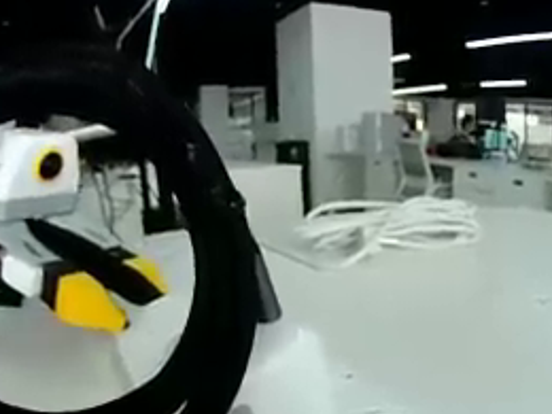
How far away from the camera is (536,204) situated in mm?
2312

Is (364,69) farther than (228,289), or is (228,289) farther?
(364,69)

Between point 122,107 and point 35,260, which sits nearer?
point 122,107

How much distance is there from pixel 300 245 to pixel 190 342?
1.491 feet

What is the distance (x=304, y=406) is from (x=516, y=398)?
0.166 metres

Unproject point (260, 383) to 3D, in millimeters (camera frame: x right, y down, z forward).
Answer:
(-4, 41, 99)

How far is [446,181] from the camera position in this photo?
3214 millimetres

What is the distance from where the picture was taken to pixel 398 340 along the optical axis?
278mm

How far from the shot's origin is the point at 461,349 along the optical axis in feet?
0.861

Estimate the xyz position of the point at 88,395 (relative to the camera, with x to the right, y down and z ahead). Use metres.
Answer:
(-0.104, 0.098, 0.215)

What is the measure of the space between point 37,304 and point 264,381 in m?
0.353

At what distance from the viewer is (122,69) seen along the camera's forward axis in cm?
9.4

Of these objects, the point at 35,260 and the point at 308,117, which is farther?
the point at 308,117

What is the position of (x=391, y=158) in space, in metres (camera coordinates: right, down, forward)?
(1.013, -0.464, 3.928)

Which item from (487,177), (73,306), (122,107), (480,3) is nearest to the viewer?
(122,107)

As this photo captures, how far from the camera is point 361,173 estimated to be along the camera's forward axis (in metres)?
4.582

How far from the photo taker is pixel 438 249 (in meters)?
0.535

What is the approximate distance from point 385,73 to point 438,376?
4.923 meters

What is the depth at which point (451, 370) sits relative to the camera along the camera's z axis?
0.770 feet

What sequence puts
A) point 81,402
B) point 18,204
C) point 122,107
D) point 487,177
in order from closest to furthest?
point 122,107 → point 81,402 → point 18,204 → point 487,177

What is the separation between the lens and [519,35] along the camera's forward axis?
4.436 metres

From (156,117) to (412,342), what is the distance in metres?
0.240

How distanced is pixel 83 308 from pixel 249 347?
0.605ft
